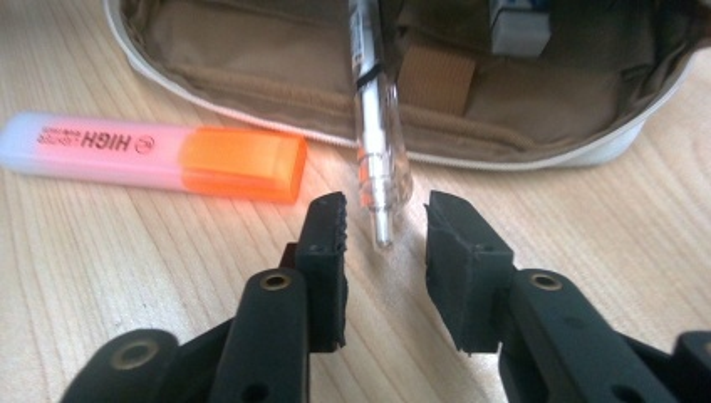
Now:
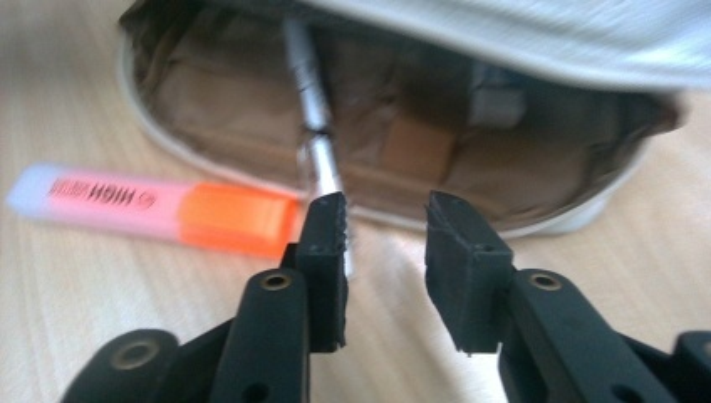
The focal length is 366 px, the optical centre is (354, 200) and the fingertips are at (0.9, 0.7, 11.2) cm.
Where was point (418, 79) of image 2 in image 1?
[437, 4]
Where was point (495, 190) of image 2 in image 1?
[520, 121]
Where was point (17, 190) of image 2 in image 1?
[2, 142]
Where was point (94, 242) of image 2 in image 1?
[89, 193]
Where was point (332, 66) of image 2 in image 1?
out of view
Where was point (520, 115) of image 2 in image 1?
[545, 41]
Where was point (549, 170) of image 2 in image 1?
[577, 98]
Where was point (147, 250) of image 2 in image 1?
[147, 199]
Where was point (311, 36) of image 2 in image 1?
out of view
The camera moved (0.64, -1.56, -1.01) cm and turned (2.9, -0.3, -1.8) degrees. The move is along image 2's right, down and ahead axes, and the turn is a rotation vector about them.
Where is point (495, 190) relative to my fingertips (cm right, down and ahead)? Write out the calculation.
Same point in image 1: (520, 121)
Lens distortion: small
Corrected for the turn = (520, 121) rotated by (-2.9, 0.3, 1.8) degrees = (523, 145)
Disparity in y = 145 - 190 = -45 px
Pixels from centre = 145 - 200 = -55 px
Depth = (focal length * move down - pixels from centre * move ahead) / disparity = (366 * (-1.56) - (-55) * (-1.01)) / (-45) = (-570.96 - 55.55) / (-45) = -626.51 / (-45) = 13.9 cm
Right of the camera = (x - centre x) * depth / focal length = (495 - 354) * 13.9 / 366 = 5.4 cm
Down from the camera = (y - centre y) * depth / focal length = (190 - 200) * 13.9 / 366 = -0.4 cm
From the fingertips = (right, down, depth) - fingertips = (5.4, -0.4, 13.9) - (0.9, 0.7, 11.2) = (4.5, -1.1, 2.7) cm
Between the fingers? no
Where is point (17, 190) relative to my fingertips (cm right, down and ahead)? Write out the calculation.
Same point in image 1: (2, 142)
Lens distortion: small
Corrected for the turn = (2, 142) rotated by (-2.9, 0.3, 1.8) degrees = (10, 150)
Disparity in y = 150 - 190 = -40 px
Pixels from centre = 150 - 200 = -50 px
Depth = (focal length * move down - pixels from centre * move ahead) / disparity = (366 * (-1.56) - (-50) * (-1.01)) / (-40) = (-570.96 - 50.5) / (-40) = -621.46 / (-40) = 15.5 cm
Right of the camera = (x - centre x) * depth / focal length = (17 - 354) * 15.5 / 366 = -14.3 cm
Down from the camera = (y - centre y) * depth / focal length = (190 - 200) * 15.5 / 366 = -0.4 cm
From the fingertips = (right, down, depth) - fingertips = (-14.3, -0.4, 15.5) - (0.9, 0.7, 11.2) = (-15.2, -1.1, 4.3) cm
Between the fingers? no
